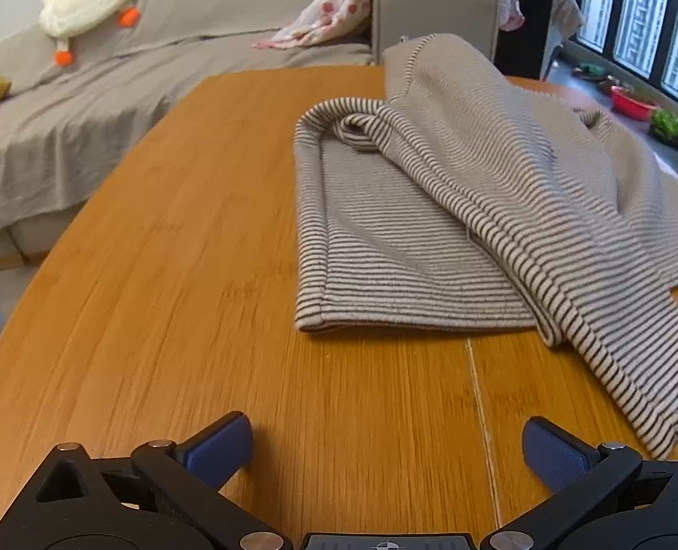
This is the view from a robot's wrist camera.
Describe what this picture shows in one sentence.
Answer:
A robot gripper is held over a wooden table with a striped garment lying on it, and there is a cloth-covered sofa and a window in the background.
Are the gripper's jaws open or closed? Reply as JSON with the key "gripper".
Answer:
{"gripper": "open"}
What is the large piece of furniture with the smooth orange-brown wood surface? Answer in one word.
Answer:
Table
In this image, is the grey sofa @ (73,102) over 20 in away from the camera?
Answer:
Yes.
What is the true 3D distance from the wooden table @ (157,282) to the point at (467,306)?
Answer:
The segment joining the wooden table @ (157,282) and the point at (467,306) has a length of 6.3 in.
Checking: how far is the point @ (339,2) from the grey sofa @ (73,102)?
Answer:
The estimated distance from the grey sofa @ (73,102) to the point @ (339,2) is 26.2 in.
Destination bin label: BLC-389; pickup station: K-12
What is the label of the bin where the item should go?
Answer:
The item should go to the bin labelled BLC-389.
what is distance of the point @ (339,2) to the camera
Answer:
The range from the camera to the point @ (339,2) is 32.4 in.
